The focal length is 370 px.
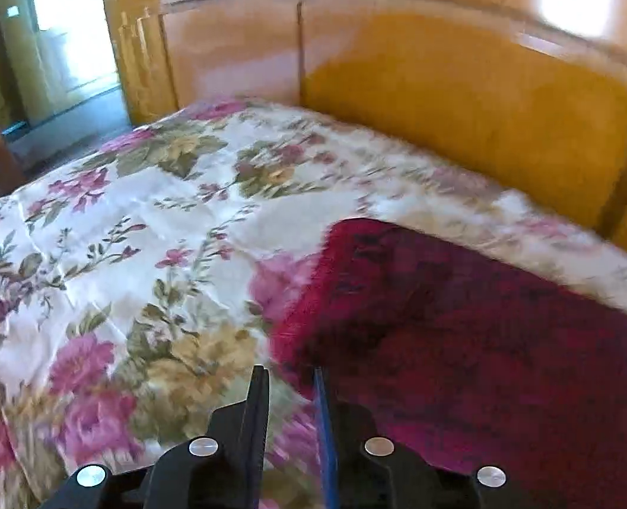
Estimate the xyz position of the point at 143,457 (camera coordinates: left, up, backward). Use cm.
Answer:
(7.0, -8.4, -12.3)

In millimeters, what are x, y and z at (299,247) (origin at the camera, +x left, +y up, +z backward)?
(9, 4, -221)

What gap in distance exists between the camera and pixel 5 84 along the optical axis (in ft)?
5.426

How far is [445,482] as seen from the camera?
67 mm

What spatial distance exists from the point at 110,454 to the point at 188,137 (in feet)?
0.975

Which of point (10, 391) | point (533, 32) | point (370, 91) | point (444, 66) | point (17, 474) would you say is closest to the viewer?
point (17, 474)

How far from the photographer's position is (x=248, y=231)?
0.233 m

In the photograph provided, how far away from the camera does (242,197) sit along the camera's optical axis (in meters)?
0.261

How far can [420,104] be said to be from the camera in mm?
358

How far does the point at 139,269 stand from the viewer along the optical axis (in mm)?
204

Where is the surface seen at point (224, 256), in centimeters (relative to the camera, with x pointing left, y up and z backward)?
(5.3, -0.1, -21.5)

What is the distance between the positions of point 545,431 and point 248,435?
13.5 cm

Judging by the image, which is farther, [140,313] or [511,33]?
[511,33]

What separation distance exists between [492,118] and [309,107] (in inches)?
9.63

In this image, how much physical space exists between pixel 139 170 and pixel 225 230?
12.5 cm

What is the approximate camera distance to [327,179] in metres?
0.279

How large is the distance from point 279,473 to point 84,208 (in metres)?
0.246

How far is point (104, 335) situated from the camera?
0.550 ft

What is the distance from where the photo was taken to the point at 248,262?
0.213 m

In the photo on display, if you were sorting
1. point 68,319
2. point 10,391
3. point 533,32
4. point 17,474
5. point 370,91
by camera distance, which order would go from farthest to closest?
point 370,91 > point 533,32 > point 68,319 > point 10,391 > point 17,474

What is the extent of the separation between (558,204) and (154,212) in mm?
359

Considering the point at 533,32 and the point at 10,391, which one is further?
the point at 533,32
